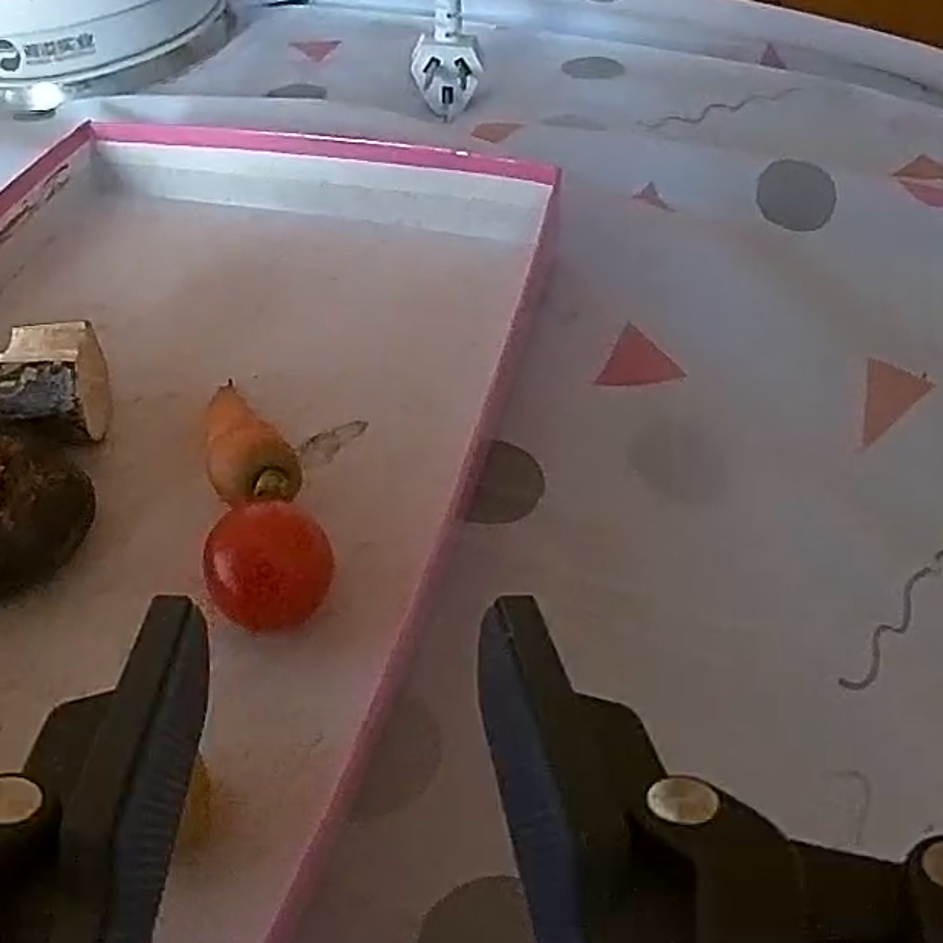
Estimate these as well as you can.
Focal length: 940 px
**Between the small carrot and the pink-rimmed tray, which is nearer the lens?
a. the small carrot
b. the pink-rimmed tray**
a. the small carrot

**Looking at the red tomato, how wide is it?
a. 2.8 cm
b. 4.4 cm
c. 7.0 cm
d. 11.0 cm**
a. 2.8 cm

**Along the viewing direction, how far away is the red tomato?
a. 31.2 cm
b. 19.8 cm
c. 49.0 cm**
b. 19.8 cm

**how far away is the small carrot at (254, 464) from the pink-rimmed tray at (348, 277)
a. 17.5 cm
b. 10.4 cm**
b. 10.4 cm

